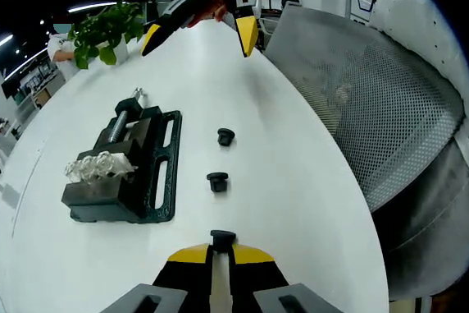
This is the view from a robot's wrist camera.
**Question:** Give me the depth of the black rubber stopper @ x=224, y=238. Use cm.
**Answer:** 12.2 centimetres.

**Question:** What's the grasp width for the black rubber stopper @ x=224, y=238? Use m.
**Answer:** 0.015 metres.

